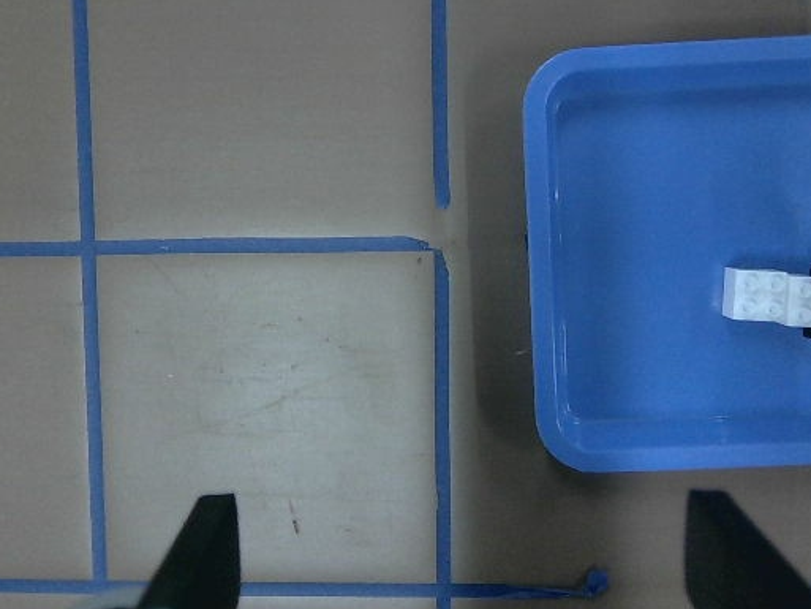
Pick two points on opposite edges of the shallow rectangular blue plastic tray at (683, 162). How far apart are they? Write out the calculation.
Physical span ≈ 26.4 cm
Opposite edges: (715, 42), (732, 466)
Span in the image = √((732 − 715)² + (466 − 42)²) = 424 px
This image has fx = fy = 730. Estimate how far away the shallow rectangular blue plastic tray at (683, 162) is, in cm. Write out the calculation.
Depth = focal length × physical span / span in the image = 730 × 26.4 / 424 = 45.5 cm
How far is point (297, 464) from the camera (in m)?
0.505
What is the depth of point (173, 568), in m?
0.116
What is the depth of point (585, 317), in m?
0.490
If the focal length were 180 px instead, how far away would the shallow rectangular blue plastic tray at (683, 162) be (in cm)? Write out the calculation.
Depth = focal length × physical span / span in the image = 180 × 26.4 / 424 = 11.2 cm
